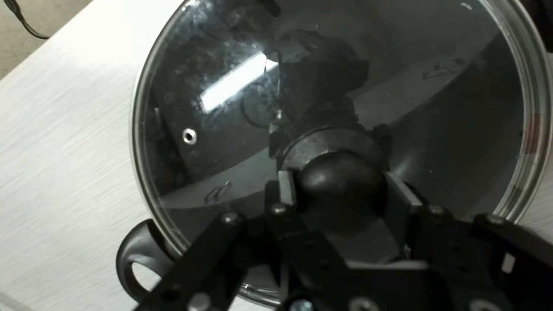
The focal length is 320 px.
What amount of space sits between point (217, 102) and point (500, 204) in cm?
20.1

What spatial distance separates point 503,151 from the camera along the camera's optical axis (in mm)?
208

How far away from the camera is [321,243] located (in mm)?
98

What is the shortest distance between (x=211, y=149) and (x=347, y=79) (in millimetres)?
101

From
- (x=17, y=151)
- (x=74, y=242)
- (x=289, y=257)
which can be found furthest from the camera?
(x=74, y=242)

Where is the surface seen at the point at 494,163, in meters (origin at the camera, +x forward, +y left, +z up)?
(0.210, -0.144, -0.005)

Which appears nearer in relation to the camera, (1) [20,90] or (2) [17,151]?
(1) [20,90]

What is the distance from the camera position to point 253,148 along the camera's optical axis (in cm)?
21.6

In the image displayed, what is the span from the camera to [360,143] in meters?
0.174

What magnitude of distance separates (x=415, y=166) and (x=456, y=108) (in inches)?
1.74

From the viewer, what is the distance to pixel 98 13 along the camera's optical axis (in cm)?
28.5

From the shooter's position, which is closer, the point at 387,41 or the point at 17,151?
the point at 387,41

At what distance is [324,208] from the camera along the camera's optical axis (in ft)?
0.519

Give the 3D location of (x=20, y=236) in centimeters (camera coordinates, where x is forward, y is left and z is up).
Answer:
(39.3, 31.9, -9.8)

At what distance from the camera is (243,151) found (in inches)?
8.57

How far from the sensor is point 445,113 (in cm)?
20.4

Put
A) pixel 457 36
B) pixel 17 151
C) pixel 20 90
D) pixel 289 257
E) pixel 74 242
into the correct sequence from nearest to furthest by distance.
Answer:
pixel 289 257 → pixel 457 36 → pixel 20 90 → pixel 17 151 → pixel 74 242

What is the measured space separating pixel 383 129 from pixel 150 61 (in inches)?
6.16

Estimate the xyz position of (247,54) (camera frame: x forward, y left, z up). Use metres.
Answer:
(0.199, 0.019, 0.064)

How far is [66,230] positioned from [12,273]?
12.1cm

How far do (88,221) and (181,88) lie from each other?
261 millimetres

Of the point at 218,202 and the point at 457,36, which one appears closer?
the point at 457,36

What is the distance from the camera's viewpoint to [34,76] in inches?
12.31
